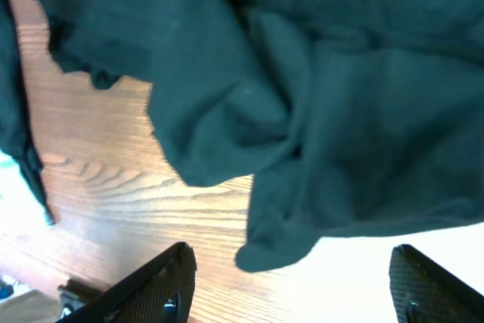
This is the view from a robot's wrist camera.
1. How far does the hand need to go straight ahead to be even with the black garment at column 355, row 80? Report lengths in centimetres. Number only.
10.3
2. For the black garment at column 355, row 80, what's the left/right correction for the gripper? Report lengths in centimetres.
right by 3.4
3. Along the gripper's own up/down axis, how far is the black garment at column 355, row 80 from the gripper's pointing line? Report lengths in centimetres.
up by 2.9
